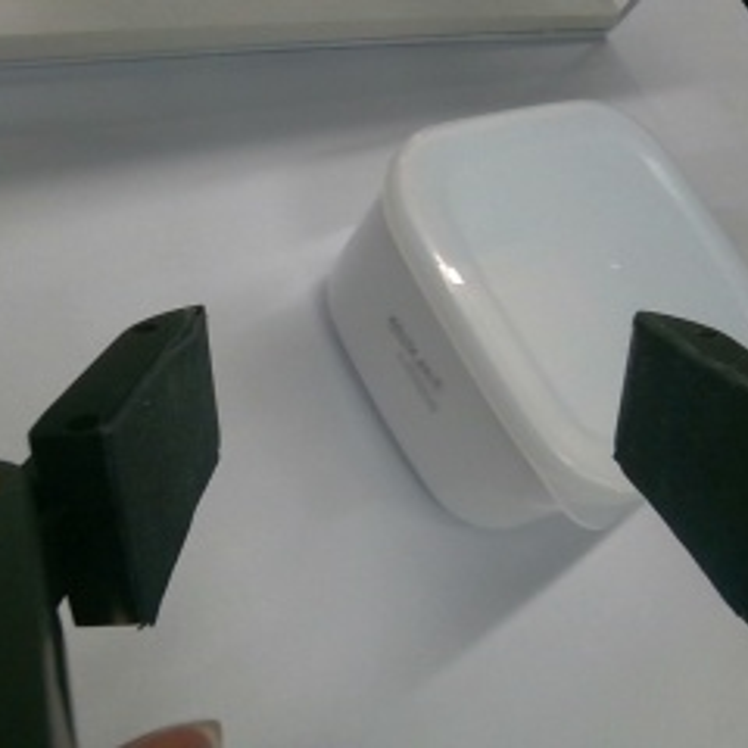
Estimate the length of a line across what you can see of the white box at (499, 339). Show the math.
Physical size ≈ 13.0 cm
Edge pixels: (386, 425), (693, 195)
Size in the image = sqrt((693 - 386)^2 + (425 - 195)^2) = 384 px
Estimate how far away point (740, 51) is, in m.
0.480
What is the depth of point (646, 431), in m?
0.103
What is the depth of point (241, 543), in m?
0.180
